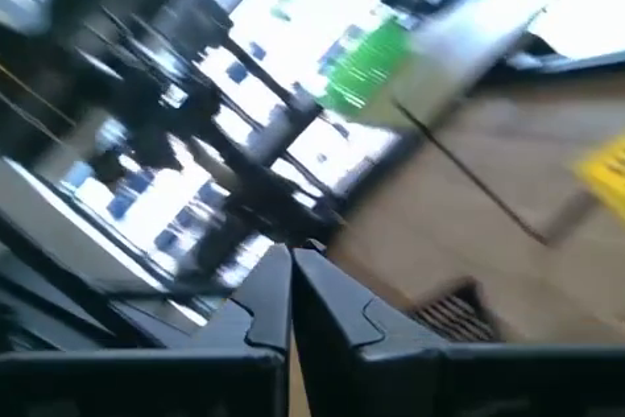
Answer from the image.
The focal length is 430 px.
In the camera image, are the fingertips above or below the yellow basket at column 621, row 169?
below

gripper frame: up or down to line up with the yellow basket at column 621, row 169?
down

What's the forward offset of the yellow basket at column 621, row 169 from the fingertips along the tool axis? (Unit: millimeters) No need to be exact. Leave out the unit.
190

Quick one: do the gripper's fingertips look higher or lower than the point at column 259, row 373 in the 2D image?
higher

